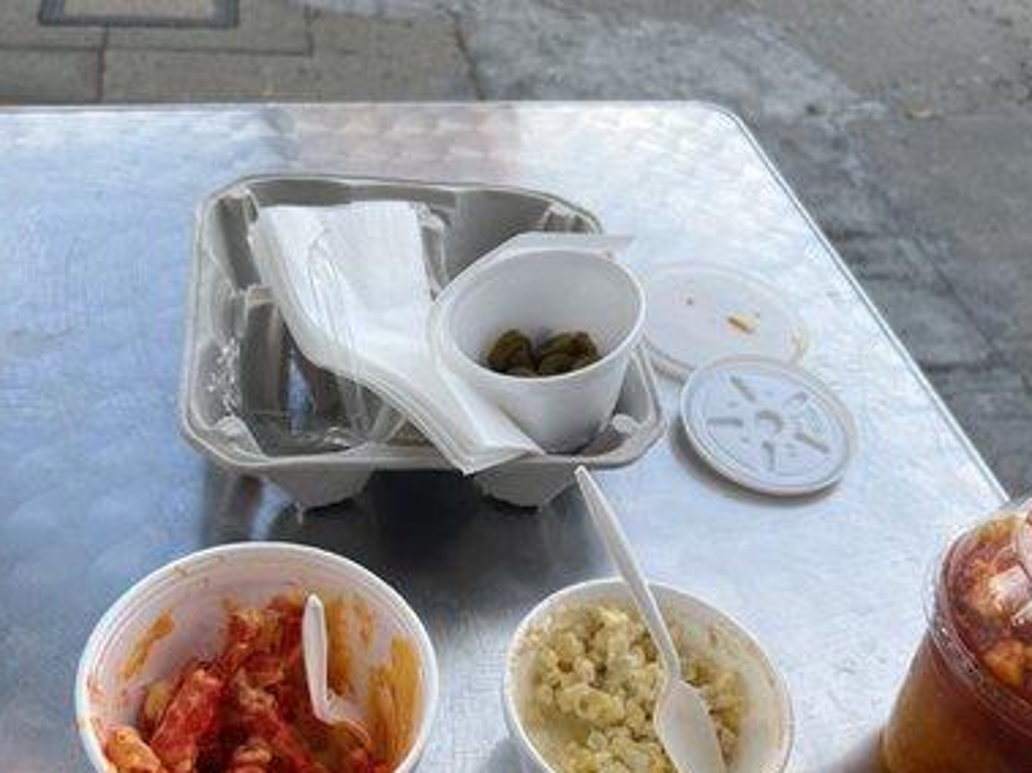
Measured from the camera, the white plastic spoon at 676,692 is 59.2 cm away.
Measured along its longest side, the styrofoam takeout tray at 328,409 is about 20.1 cm.
Side to side, the width of the small cup of jalapenos at 543,338 is about 8.3 cm.
The true length of the white plastic lid at 766,425, not its pixel size, is 8.4 cm.
